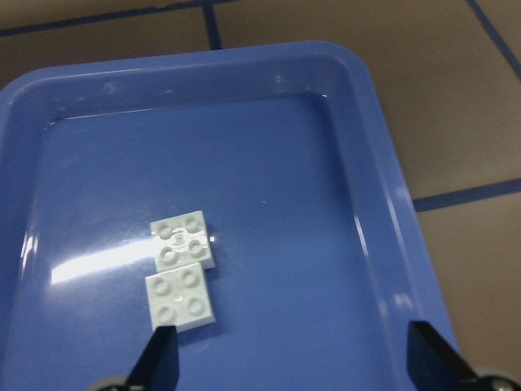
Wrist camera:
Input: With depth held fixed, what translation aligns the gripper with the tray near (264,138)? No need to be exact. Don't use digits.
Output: Left: one centimetre; up: nine centimetres
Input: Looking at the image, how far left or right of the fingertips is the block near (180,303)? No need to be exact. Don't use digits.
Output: Left: six centimetres
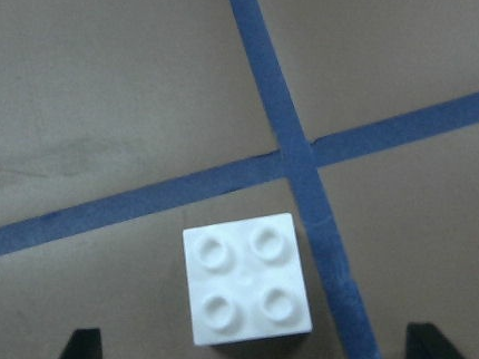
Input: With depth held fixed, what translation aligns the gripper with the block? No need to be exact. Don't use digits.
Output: Left: zero centimetres; up: three centimetres
